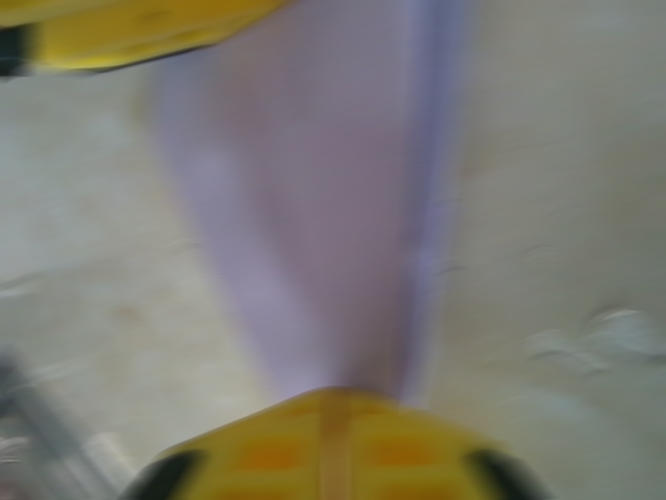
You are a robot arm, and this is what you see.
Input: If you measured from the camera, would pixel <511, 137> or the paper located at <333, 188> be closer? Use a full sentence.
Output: Between the paper located at <333, 188> and pixel <511, 137>, the nearer to the camera turns out to be pixel <511, 137>.
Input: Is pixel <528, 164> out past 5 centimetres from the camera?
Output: Yes.
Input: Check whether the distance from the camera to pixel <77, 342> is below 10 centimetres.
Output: No.
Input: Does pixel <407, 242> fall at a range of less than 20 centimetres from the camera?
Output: Yes.
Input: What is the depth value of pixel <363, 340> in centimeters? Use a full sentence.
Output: The camera is separated from pixel <363, 340> by 9.4 centimetres.
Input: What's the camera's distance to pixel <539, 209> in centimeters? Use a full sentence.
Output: In this image, the depth of pixel <539, 209> is roughly 6.9 centimetres.
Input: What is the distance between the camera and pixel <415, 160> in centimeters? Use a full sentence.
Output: From the lens, pixel <415, 160> is about 8.0 centimetres away.
